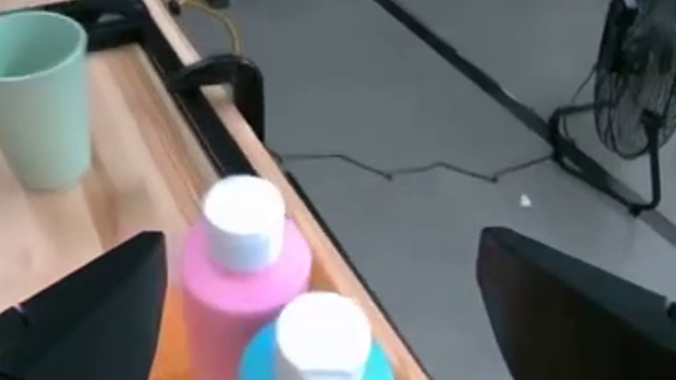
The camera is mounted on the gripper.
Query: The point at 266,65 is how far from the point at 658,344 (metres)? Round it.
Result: About 2.05m.
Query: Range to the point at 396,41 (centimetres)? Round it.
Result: About 225cm.
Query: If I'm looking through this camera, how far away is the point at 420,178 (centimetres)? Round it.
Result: About 173cm.
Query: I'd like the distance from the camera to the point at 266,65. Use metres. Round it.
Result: About 2.05m.
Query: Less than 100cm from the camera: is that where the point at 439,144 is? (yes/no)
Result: No.
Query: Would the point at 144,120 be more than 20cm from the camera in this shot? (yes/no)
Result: Yes.
